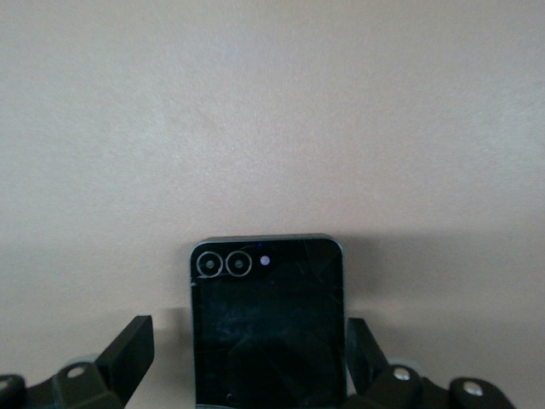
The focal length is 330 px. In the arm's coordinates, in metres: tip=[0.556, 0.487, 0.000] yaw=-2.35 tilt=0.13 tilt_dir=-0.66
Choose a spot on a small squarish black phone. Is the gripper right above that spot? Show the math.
Small squarish black phone: pixel (267, 294)
Spot straight below the gripper: (252, 325)
Offset right in the picture ≈ 0.009 m
Offset up in the picture ≈ 0.018 m
Picture right, in the arm's axes = (cos(yaw), sin(yaw)) = (cos(-2.35), sin(-2.35)) = (-0.703, -0.711)
Picture up, in the arm's axes = (-sin(yaw), cos(yaw)) = (0.711, -0.703)
Move = offset right * picture right + offset up * picture up = 0.009 * (-0.703, -0.711) + 0.018 * (0.711, -0.703) = (0.006, -0.019) m
Goal = tip + move = (0.556, 0.487) + (0.006, -0.019) = (0.562, 0.468) m
Distance to move = sqrt(0.006^2 + (-0.019)^2) = 0.01992 m
Lined up (within 0.02 m)? 0.01992 < 0.02, so yes
